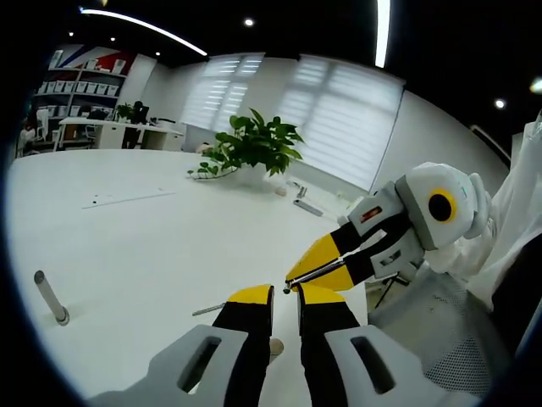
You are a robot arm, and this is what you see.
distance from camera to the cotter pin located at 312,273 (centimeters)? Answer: About 13.4 cm.
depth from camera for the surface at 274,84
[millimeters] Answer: About 2335 mm.
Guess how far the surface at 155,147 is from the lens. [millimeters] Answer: About 2390 mm.
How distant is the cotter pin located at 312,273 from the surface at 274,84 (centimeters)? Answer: About 296.1 cm.
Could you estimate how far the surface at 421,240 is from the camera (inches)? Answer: About 5.2 in.
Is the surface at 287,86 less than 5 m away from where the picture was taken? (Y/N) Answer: Y.
